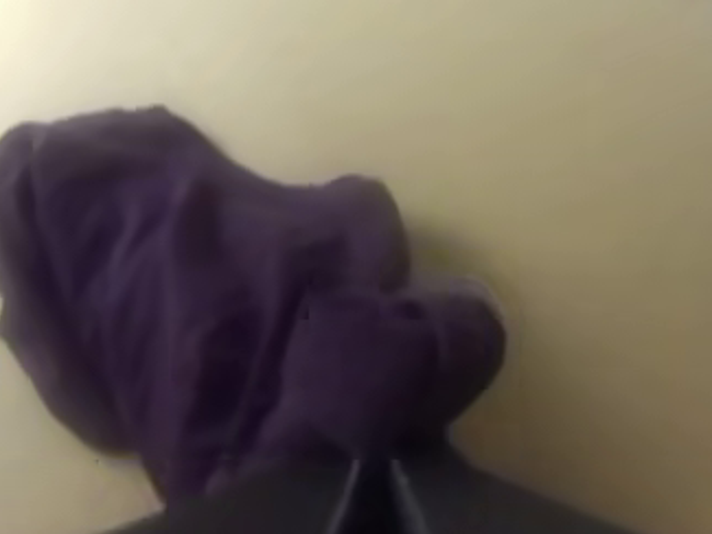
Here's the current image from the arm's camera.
Answer this for the image: the shirt at (169, 274) closer to the camera than the spot at (244, 180)? Answer yes or no.
Yes
Looking at this photo, what's the depth of the spot at (388, 438)? Roughly is fine.
It's 99 millimetres away.
What's the distance from my viewpoint to the spot at (132, 338)? Roughly is fine.
Depth: 350 millimetres.
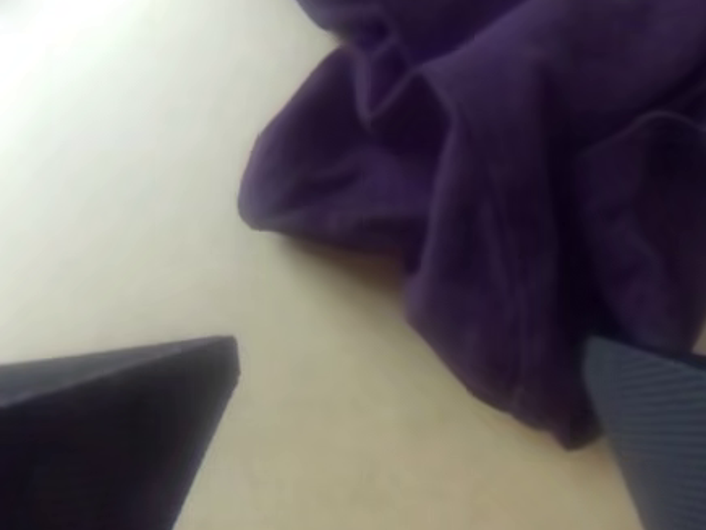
Answer this for the image: the bunched cloth at (514, 213) closer to the camera than the spot at (267, 376)? Answer yes or no.
Yes
Looking at this photo, what's the depth of the spot at (557, 192)? Roughly is fine.
It's 152 millimetres away.
What's the distance from my viewpoint to the spot at (525, 120)? Roughly is fine.
Depth: 148 millimetres.
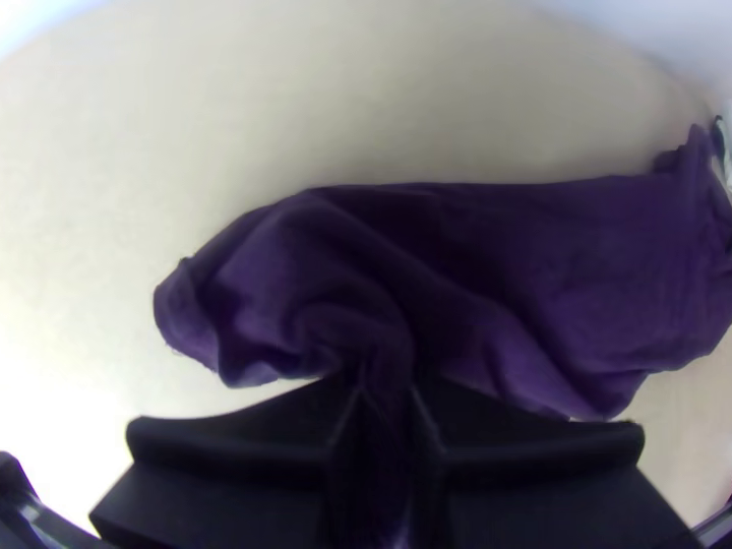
Answer this for the image: the spot at (226, 53) closer to the camera than the spot at (402, 44)? Answer yes or no.
Yes
Looking at this photo, what's the depth of the t-shirt at (549, 265)? Roughly is fine.
It's 167 millimetres away.
What's the distance from my viewpoint to the spot at (157, 88)? Roughly is fine.
Depth: 156 millimetres.
